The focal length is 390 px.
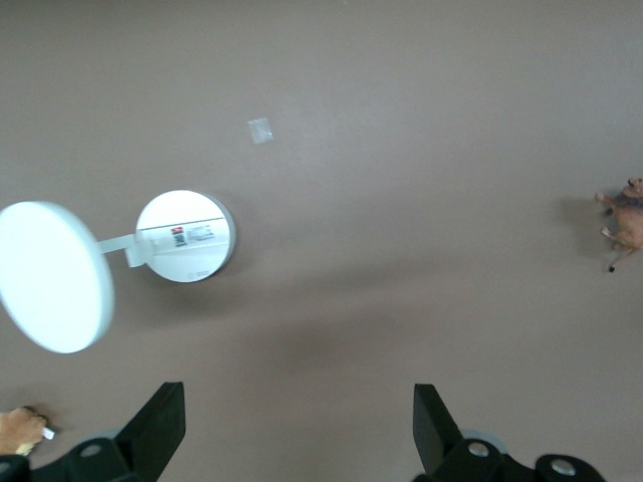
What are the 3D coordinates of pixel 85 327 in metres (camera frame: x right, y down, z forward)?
(-0.176, 0.061, 0.284)

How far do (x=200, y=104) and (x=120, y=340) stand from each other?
34.1 centimetres

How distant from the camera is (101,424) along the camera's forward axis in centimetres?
55.3

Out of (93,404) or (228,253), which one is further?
(93,404)

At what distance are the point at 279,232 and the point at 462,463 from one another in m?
0.444

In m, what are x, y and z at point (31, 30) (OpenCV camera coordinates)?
(-0.371, -0.272, 0.490)

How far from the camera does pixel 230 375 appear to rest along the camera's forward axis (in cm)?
54.8

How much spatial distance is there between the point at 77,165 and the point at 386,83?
0.420 m

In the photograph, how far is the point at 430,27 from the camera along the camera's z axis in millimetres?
498

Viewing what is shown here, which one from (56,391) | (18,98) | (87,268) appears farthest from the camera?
(56,391)

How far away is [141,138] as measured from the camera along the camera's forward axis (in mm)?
508

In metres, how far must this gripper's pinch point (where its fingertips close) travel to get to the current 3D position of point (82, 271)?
0.196

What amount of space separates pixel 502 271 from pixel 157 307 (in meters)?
0.480

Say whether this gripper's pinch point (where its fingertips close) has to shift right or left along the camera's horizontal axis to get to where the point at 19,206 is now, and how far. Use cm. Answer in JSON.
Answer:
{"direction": "left", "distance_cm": 20.7}

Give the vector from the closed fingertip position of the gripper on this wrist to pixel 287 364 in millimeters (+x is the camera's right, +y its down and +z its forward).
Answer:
(-41, 105, 383)

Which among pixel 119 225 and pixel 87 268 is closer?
pixel 87 268

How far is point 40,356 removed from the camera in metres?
0.541

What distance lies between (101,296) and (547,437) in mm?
618

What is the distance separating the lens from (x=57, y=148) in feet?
1.665

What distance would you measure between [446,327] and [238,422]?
12.82 inches

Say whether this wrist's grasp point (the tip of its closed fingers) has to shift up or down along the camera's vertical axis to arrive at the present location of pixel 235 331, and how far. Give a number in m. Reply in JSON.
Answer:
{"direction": "down", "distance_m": 0.058}

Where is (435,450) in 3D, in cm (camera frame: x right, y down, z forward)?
(3.4, 6.3, 11.9)

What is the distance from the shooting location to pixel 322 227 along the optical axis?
20.70 inches

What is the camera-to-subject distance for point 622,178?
52.4 cm

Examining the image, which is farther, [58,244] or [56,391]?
[56,391]

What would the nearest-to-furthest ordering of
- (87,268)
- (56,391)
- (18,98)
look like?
1. (87,268)
2. (18,98)
3. (56,391)

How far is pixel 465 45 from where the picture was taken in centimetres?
50.1
